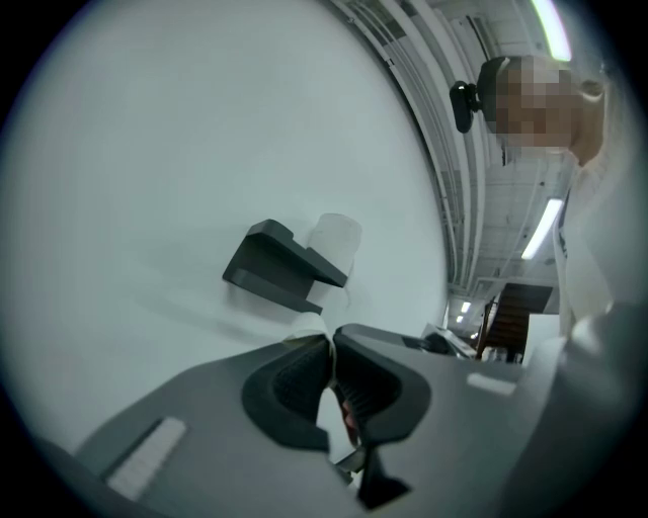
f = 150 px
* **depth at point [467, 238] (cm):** 162.3
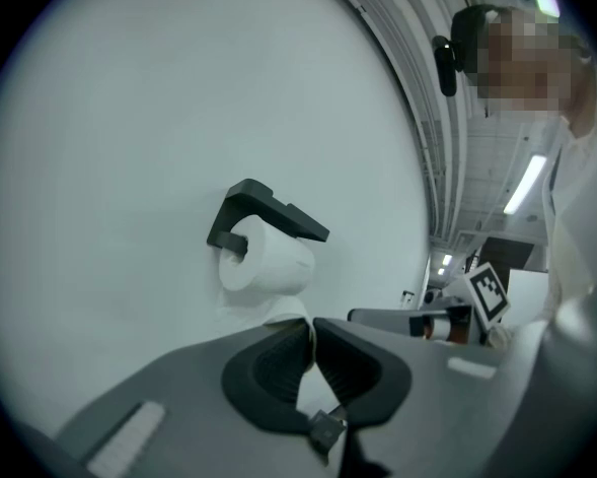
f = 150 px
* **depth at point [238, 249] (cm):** 17.9
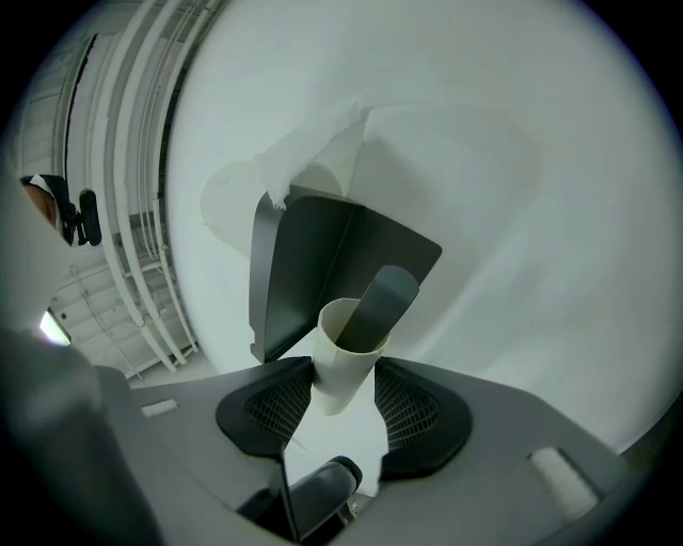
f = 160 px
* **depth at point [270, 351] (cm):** 14.0
